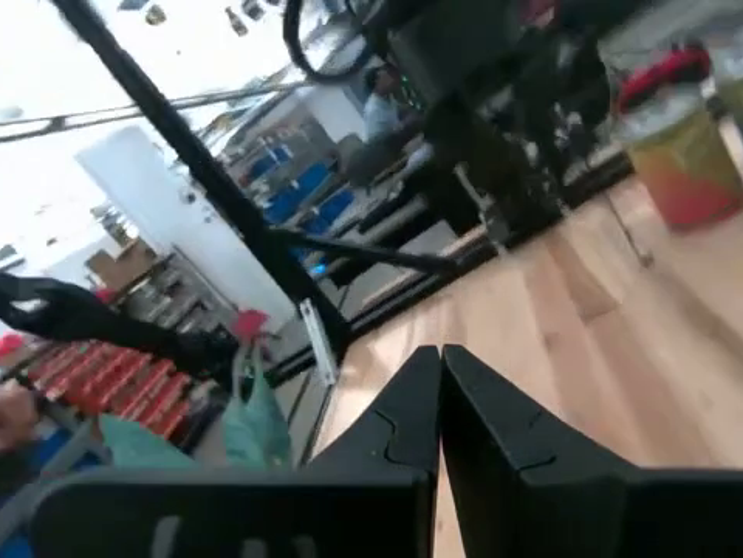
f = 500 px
the can near (671, 138) height off gripper centerline, wrist view: 24 millimeters up
the can near (671, 138) side-to-side offset from the jaws: 206 millimeters to the right
the can near (671, 138) axial distance ahead of gripper: 310 millimeters
